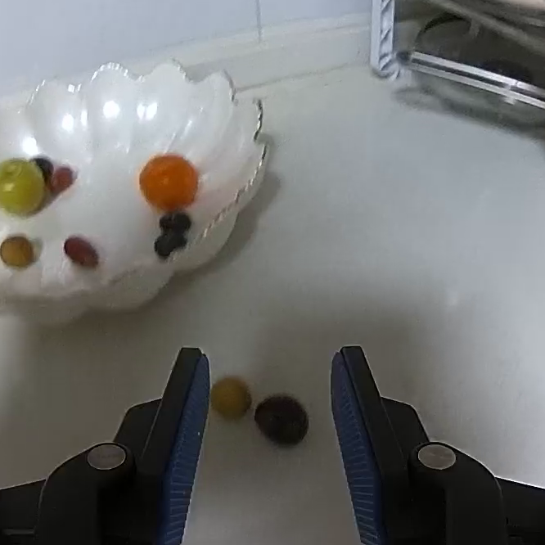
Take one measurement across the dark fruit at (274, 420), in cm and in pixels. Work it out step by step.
Real size ~ 2.7 cm
Endpoints: (255, 420), (308, 420)
Apparent size = 308 - 255 = 53 px
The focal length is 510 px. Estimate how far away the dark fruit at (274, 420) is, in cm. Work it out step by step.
Depth = focal length * real size / apparent size = 510 * 2.7 / 53 = 26.0 cm
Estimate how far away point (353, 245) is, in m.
0.356
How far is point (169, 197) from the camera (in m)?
0.367
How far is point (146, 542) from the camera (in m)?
0.065
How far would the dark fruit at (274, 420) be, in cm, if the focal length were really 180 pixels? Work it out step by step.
Depth = focal length * real size / apparent size = 180 * 2.7 / 53 = 9.2 cm
